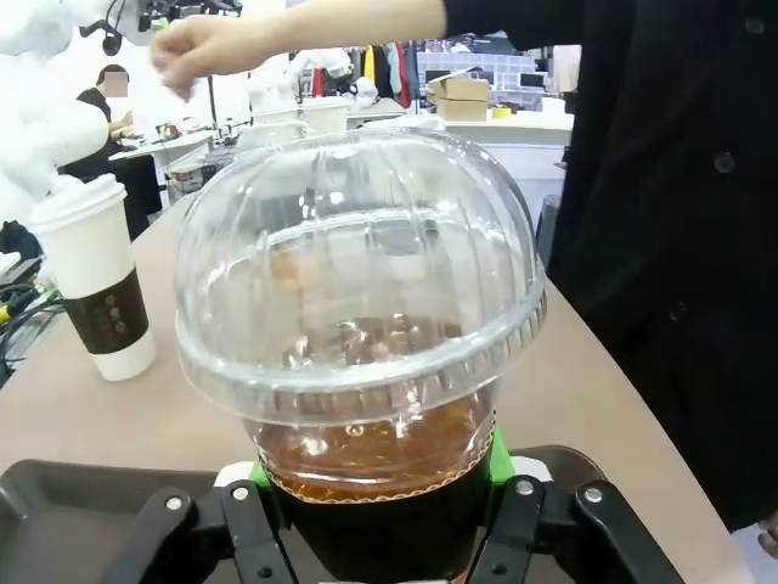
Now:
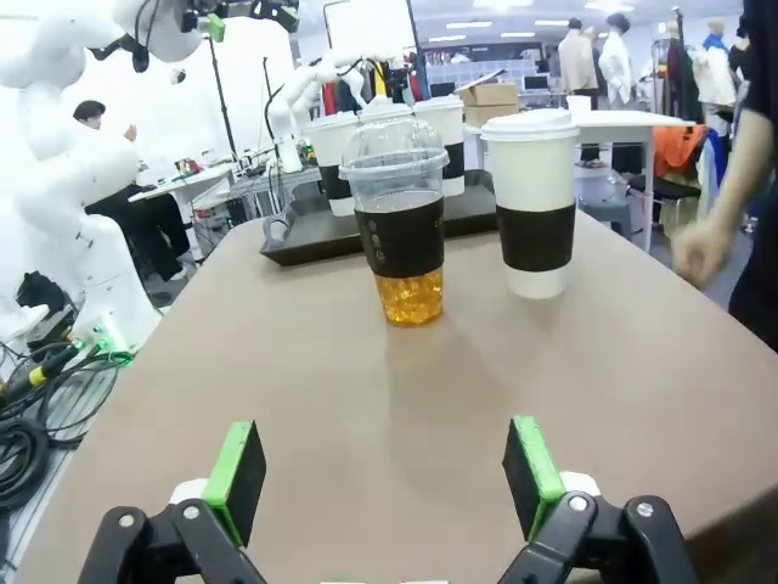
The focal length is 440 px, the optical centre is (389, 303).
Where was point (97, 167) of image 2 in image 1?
[71, 133]
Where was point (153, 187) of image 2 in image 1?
[134, 148]
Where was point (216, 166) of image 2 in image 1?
[196, 132]
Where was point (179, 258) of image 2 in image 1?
[149, 217]
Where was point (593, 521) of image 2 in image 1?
on the gripper
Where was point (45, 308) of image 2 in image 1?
[17, 255]
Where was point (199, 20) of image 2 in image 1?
[152, 22]
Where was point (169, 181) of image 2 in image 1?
[149, 144]
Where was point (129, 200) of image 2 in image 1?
[109, 158]
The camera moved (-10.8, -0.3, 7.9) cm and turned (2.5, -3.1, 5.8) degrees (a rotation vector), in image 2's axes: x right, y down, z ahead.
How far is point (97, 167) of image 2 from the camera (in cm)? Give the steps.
In image 1: (71, 133)
Lens distortion: too large to triangulate
Estimated depth ≈ 61.5 cm
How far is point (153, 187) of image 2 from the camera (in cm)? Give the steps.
In image 1: (134, 148)
Lens distortion: too large to triangulate
Estimated depth ≈ 221.6 cm
